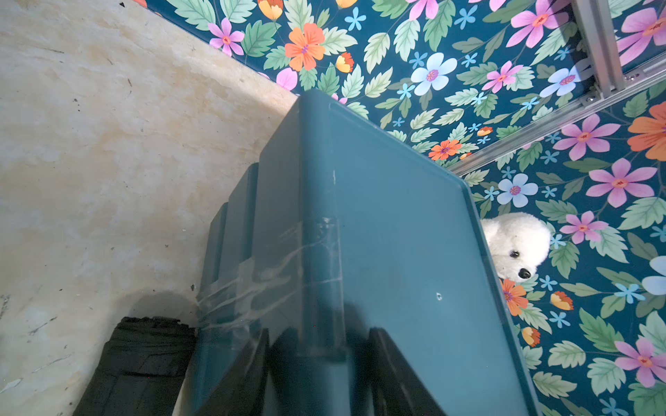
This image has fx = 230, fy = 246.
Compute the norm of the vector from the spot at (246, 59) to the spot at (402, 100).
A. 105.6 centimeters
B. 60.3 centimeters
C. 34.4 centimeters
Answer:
C
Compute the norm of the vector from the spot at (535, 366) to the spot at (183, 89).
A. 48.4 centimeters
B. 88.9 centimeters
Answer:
B
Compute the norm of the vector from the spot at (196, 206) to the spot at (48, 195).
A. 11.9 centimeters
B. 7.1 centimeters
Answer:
A
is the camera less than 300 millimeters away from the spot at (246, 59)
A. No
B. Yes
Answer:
A
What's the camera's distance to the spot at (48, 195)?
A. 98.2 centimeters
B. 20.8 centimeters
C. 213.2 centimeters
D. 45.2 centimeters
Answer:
B
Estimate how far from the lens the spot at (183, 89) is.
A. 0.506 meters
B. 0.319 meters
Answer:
B
